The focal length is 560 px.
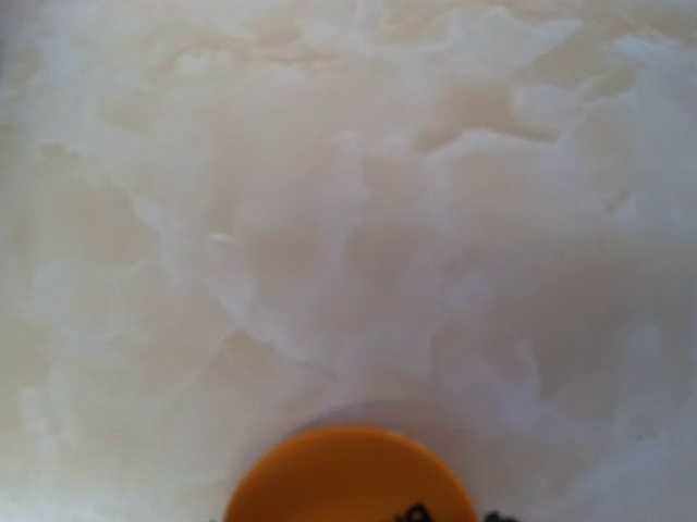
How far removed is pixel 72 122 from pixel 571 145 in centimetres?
10.4

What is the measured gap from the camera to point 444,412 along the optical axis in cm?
10.4

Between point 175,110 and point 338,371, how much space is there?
6.2 cm

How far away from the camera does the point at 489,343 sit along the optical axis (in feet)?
0.34

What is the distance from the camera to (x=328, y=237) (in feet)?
0.35

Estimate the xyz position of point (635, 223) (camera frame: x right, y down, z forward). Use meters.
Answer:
(0.059, -0.008, 0.105)

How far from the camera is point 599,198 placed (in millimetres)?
105

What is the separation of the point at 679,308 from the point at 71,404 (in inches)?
4.97

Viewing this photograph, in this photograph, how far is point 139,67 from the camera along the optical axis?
0.359ft

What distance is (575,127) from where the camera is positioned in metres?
0.11

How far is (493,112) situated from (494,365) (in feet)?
0.16

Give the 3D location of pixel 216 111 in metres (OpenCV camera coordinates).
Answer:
(-0.026, -0.030, 0.108)

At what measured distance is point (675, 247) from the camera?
104 millimetres

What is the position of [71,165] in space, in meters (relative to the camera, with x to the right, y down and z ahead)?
(-0.057, -0.020, 0.109)

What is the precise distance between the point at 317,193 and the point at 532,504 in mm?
75

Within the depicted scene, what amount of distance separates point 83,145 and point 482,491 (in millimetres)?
108

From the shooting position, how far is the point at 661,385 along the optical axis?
102mm

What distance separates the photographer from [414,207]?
0.348 ft
